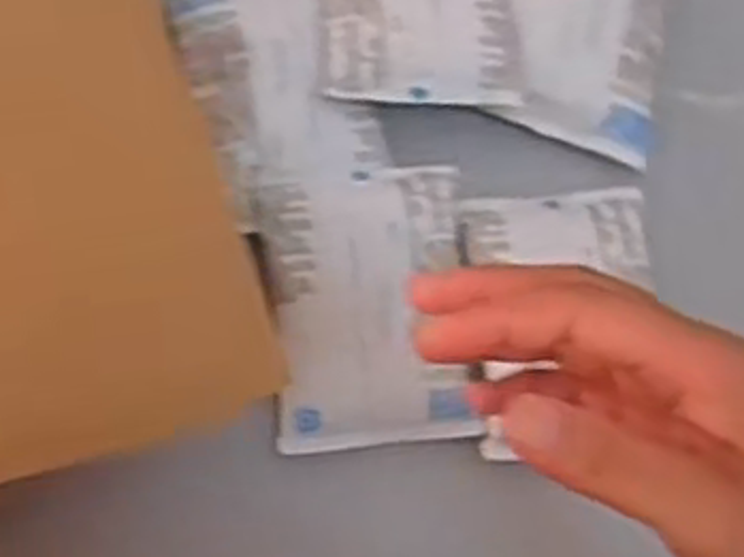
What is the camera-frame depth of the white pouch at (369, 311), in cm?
61.3
